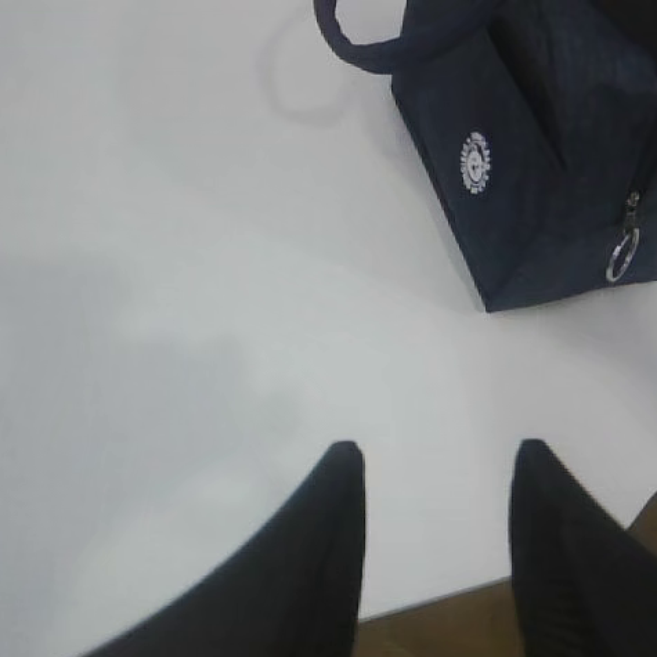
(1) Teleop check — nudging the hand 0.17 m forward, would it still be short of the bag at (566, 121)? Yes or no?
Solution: Yes.
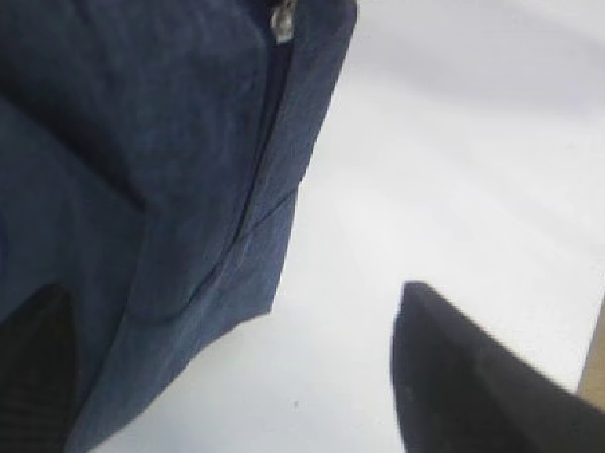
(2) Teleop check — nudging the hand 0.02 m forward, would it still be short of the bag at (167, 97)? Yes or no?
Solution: Yes.
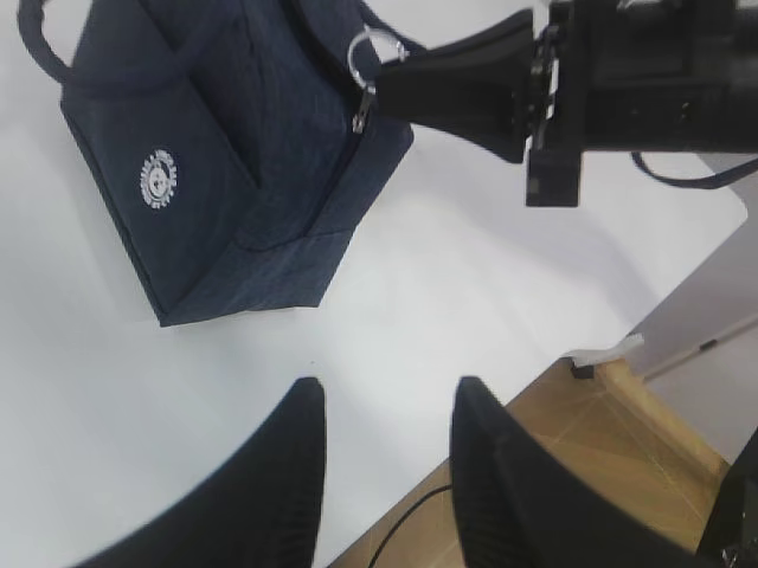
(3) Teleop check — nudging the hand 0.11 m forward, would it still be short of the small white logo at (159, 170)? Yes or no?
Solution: Yes.
